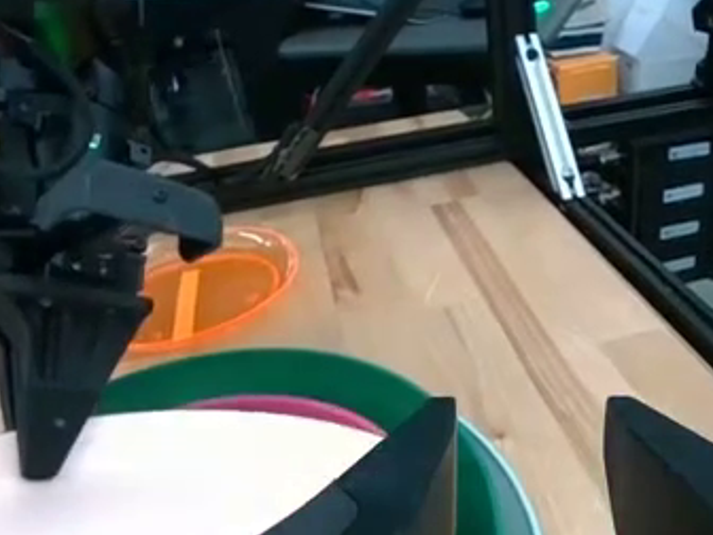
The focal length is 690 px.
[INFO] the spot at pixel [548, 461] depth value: 308 mm
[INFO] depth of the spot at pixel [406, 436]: 87 mm
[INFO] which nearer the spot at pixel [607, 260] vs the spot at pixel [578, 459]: the spot at pixel [578, 459]
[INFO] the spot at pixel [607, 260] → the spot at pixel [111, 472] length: 341 mm
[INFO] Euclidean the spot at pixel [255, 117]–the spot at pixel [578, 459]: 765 mm
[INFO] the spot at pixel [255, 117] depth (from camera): 972 mm
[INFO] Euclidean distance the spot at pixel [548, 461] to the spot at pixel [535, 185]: 328 mm
